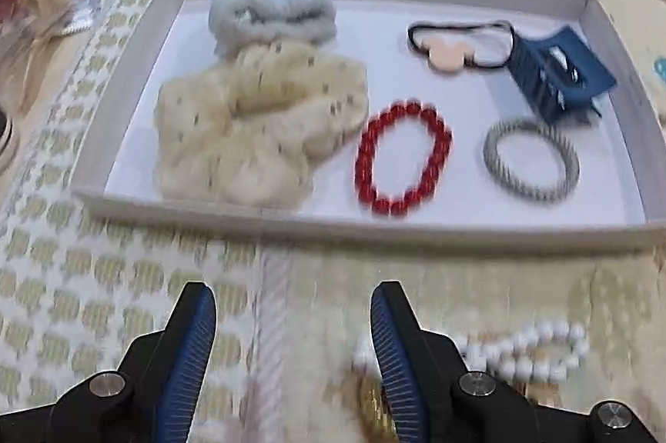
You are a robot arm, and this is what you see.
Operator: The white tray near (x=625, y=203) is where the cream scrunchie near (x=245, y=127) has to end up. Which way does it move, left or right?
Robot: right
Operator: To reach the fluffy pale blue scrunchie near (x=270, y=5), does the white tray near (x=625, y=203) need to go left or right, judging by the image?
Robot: left
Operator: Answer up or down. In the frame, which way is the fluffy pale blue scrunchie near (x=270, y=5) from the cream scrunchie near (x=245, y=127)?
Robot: up
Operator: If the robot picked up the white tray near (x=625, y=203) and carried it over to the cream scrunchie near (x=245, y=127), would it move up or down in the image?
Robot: up
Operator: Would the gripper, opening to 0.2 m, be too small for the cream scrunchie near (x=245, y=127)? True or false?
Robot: false
